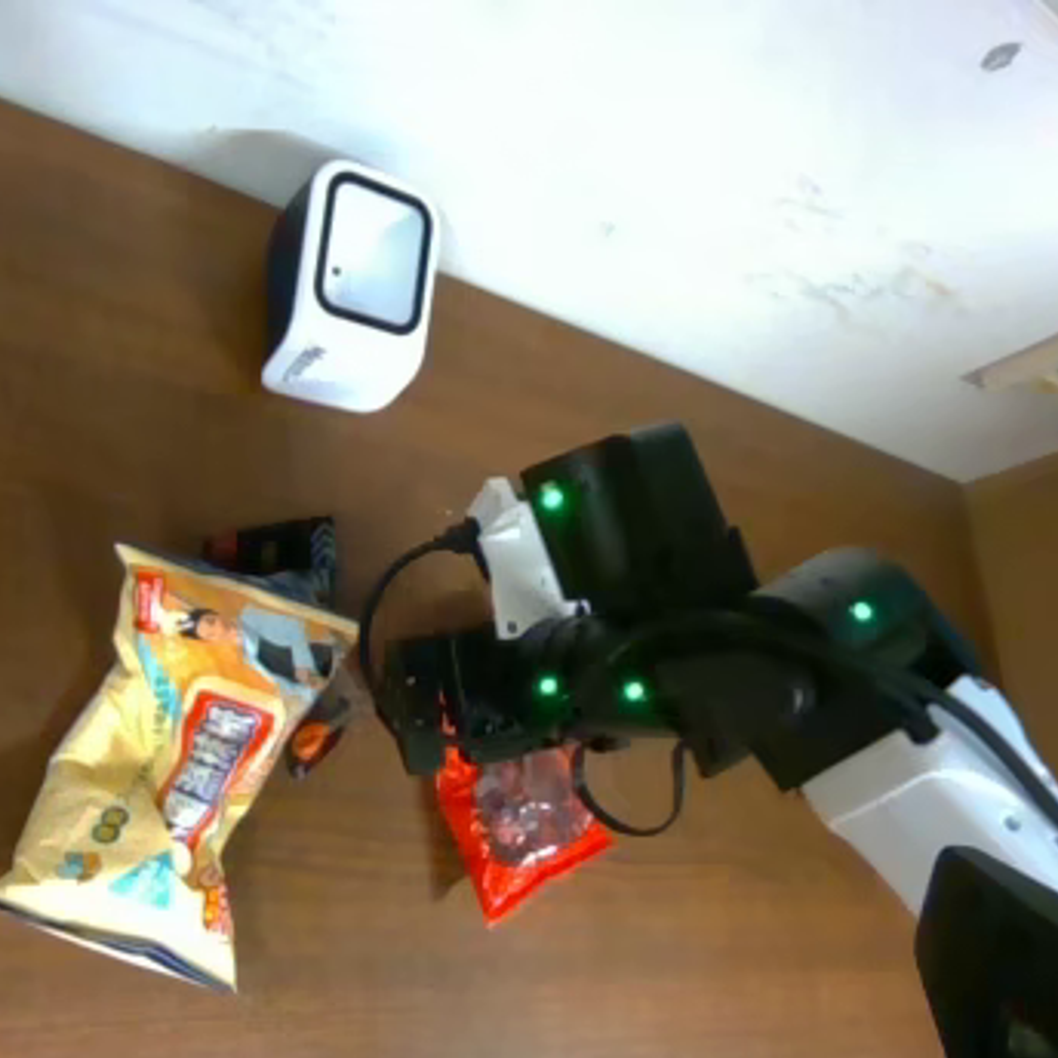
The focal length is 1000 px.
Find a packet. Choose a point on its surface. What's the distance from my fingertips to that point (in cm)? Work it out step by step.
Where the fingertips would meet: pixel (428, 909), depth ≈ 9.5 cm
Packet: pixel (232, 650), depth ≈ 47.2 cm
Ahead = object depth − fingertip depth = 47.2 − 9.5 = 37.7 cm
Right of the fingertips ≈ -9.6 cm
Down from the fingertips ≈ 1.1 cm
Distance = √(ahead² + right² + down²) = √(37.7² + (-9.6)² + 1.1²) = 38.9 cm
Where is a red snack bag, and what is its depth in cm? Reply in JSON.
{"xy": [527, 828], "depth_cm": 56.5}
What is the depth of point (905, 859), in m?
0.339
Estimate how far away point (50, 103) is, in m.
0.572
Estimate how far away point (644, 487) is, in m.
0.386
